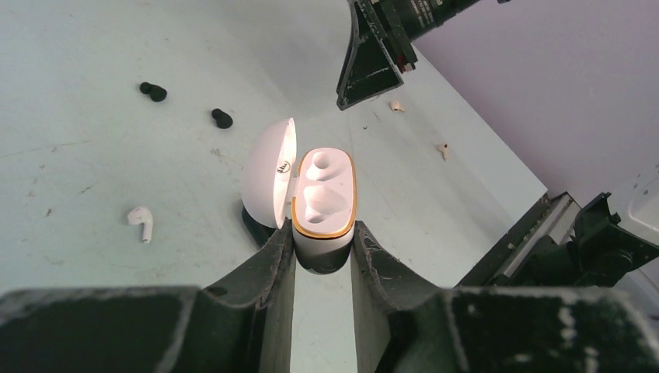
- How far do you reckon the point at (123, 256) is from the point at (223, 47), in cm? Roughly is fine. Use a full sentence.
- Measured in 3D, the distance from the point at (123, 256) to the point at (223, 47) is 33 centimeters.
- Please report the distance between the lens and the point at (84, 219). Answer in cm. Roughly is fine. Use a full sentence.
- Seen from the camera, the point at (84, 219) lies at a depth of 26 centimeters.
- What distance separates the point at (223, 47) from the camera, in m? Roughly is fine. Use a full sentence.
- In this image, the depth of the point at (223, 47) is roughly 0.47 meters.
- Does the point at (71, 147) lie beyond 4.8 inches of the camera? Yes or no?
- yes
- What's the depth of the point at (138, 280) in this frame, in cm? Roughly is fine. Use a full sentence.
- The point at (138, 280) appears at a camera distance of 26 centimeters.
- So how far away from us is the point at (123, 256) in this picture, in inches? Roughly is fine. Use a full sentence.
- The distance from the camera to the point at (123, 256) is 10 inches.
